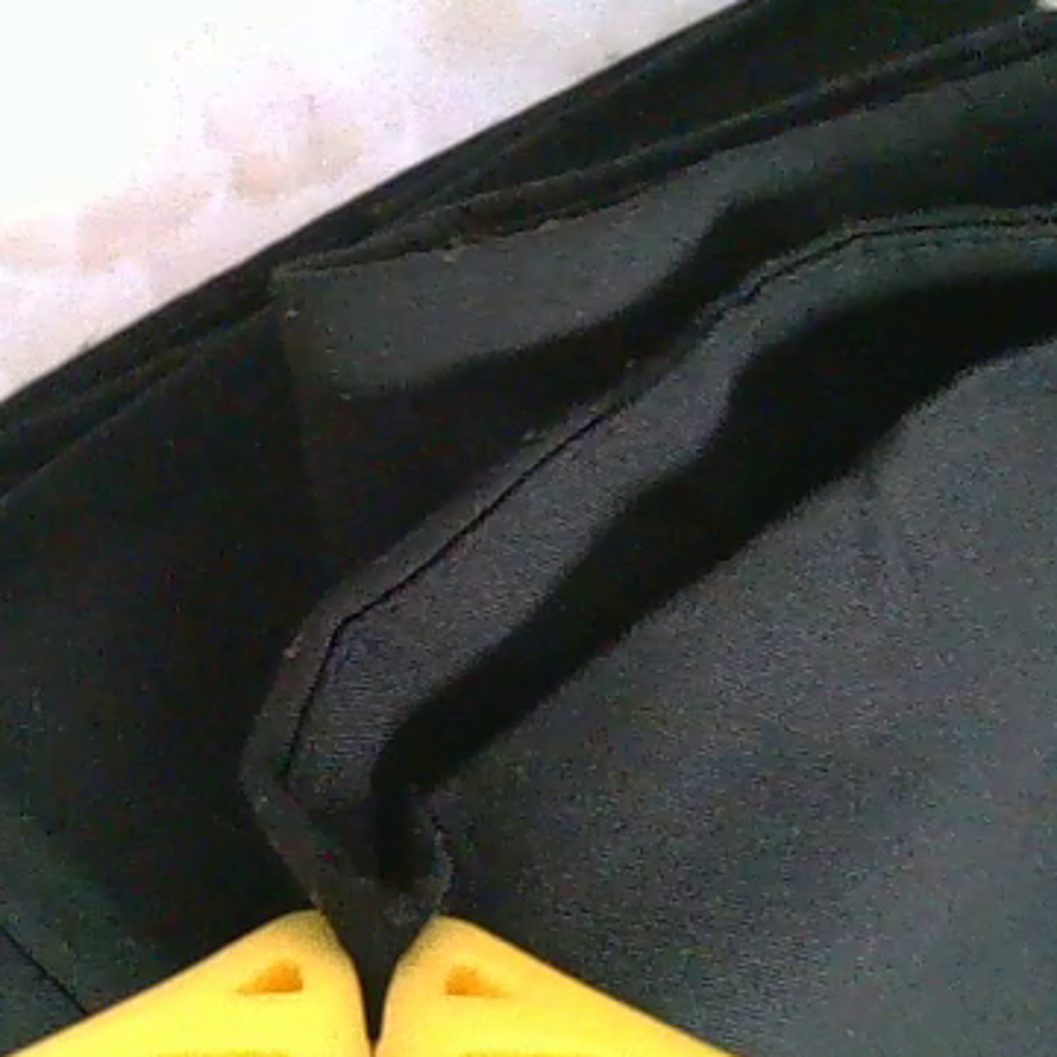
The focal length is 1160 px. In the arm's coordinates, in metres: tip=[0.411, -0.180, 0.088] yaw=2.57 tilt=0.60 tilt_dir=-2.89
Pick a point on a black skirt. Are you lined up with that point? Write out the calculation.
Black skirt: pixel (709, 547)
Going straight down, the gripper lands at: (168, 808)
Offset right in the image ~ 0.053 m
Offset up in the image ~ 0.035 m
Image right, in the arm's axes = (cos(yaw), sin(yaw)) = (cos(2.57), sin(2.57)) = (-0.841, 0.541)
Image up, in the arm's axes = (-sin(yaw), cos(yaw)) = (-0.541, -0.841)
Move = offset right * image right + offset up * image up = 0.053 * (-0.841, 0.541) + 0.035 * (-0.541, -0.841) = (-0.064, -0.001) m
Goal = tip + move = (0.411, -0.180) + (-0.064, -0.001) = (0.347, -0.181) m
Distance to move = sqrt((-0.064)**2 + (-0.001)**2) = 0.064 m
Lined up (within 0.02 m)? 0.064 >= 0.02, so no
